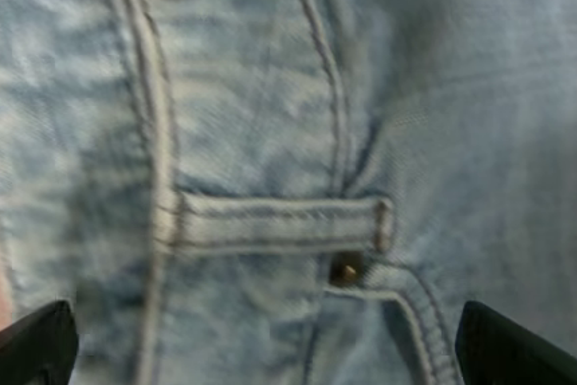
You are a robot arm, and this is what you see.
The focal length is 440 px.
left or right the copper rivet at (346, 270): right
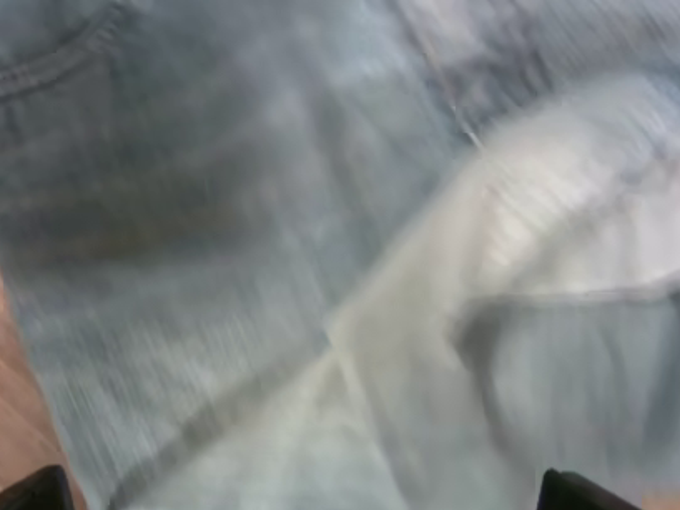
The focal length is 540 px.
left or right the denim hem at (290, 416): left
